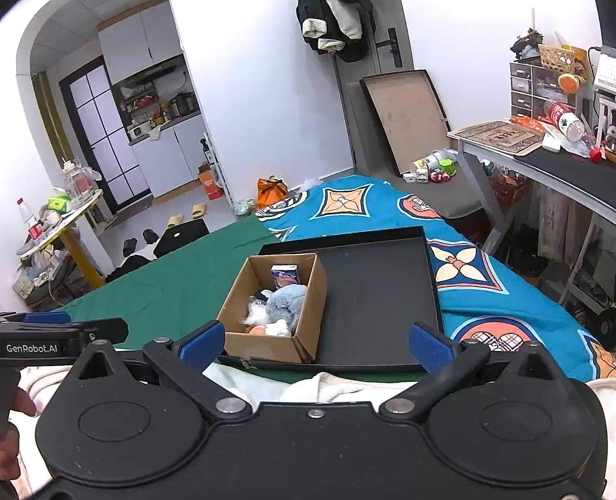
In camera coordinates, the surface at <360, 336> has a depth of 0.49 metres.
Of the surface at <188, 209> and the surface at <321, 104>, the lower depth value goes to the surface at <321, 104>.
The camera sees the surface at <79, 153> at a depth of 2.39 metres.
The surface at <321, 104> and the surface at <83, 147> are 2.86 metres apart.
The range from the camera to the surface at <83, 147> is 2.39 metres.
